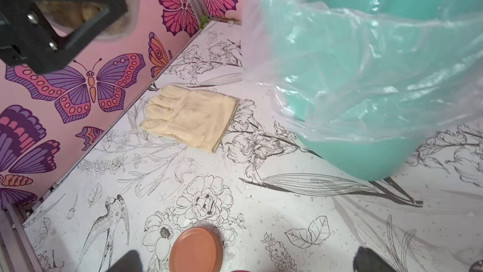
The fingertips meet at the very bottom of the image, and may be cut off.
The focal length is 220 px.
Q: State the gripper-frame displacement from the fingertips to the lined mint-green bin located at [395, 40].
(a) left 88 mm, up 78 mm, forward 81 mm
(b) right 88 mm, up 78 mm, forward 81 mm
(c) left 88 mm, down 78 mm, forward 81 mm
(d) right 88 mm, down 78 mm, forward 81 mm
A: (b) right 88 mm, up 78 mm, forward 81 mm
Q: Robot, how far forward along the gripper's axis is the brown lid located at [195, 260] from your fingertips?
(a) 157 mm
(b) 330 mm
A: (a) 157 mm
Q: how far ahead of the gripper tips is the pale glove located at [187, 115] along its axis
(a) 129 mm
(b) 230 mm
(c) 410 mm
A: (c) 410 mm
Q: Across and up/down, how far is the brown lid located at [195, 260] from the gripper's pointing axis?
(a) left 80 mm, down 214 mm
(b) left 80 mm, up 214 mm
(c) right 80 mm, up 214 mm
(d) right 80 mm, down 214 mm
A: (a) left 80 mm, down 214 mm
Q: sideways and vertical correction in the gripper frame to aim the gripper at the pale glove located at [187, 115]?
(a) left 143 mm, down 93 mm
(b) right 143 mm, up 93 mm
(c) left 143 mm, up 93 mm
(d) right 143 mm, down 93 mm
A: (a) left 143 mm, down 93 mm
